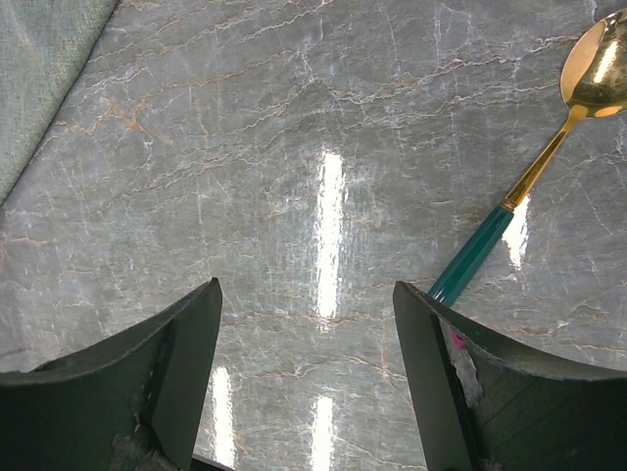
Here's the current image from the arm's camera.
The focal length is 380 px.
[INFO] the surface at (48,268) vs the surface at (301,130) closest: The surface at (301,130)
[INFO] range delta the surface at (474,286) minus the surface at (480,15): 3 cm
